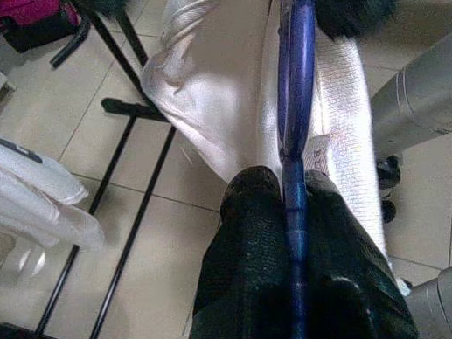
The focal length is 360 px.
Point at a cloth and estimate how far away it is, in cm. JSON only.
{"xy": [22, 190], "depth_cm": 43.6}
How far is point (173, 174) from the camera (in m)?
1.000
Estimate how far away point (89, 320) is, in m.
0.874
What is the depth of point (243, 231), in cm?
6.5
